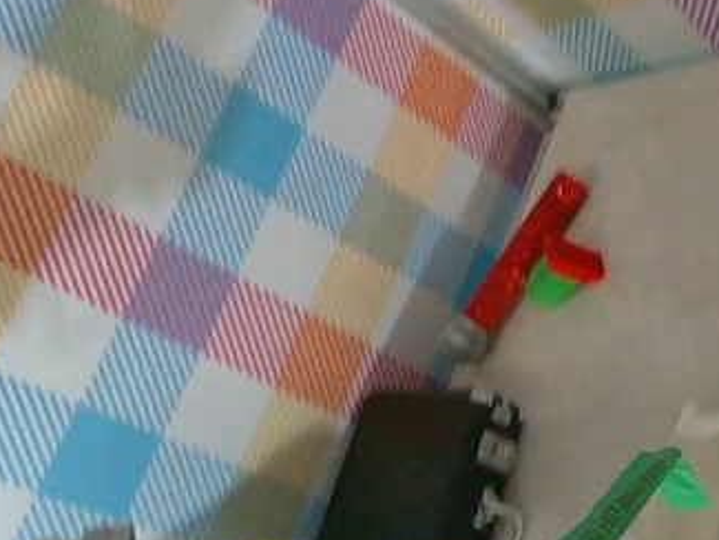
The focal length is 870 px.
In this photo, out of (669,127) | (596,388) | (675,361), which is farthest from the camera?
(669,127)

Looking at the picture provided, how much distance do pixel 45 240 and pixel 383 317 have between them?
0.369m

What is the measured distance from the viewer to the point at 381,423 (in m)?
0.903

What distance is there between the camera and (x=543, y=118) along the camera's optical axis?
3.577ft

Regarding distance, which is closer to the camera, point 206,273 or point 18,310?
point 18,310

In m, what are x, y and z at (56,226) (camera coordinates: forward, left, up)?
(0.807, 0.272, 0.039)

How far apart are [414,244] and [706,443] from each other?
666 millimetres

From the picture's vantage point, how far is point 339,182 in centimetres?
95.8

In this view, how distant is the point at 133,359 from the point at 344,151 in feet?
1.035

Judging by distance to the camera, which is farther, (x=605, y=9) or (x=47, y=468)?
(x=605, y=9)

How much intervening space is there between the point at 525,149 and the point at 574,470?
0.482 m

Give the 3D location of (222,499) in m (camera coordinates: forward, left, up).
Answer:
(0.886, 0.137, -0.232)

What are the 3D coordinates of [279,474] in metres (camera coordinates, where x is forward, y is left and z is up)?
(0.919, 0.082, -0.216)

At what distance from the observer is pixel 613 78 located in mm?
993

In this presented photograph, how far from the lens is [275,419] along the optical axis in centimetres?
91.6

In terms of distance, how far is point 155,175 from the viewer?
2.800ft

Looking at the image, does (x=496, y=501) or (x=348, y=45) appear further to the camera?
(x=348, y=45)

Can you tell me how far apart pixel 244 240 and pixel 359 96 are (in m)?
0.213

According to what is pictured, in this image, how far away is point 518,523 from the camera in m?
0.766

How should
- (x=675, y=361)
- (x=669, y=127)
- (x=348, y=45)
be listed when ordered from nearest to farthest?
(x=675, y=361) → (x=669, y=127) → (x=348, y=45)

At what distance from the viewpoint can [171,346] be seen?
860 mm

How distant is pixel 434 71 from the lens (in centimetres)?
102.5

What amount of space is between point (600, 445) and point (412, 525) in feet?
0.607
